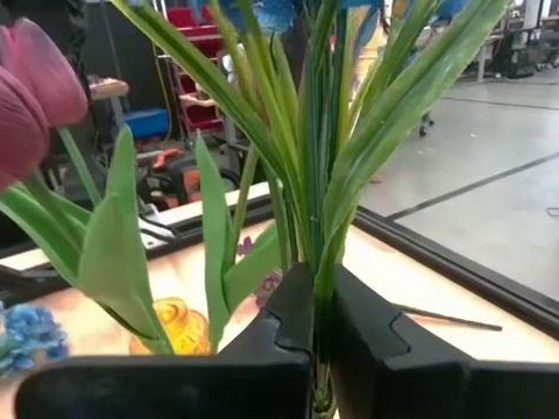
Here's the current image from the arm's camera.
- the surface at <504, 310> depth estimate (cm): 42.9
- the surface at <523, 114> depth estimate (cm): 427.7
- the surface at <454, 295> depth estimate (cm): 46.3
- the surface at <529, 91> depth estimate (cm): 507.6
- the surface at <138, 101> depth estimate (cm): 415.3
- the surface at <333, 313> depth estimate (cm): 8.5
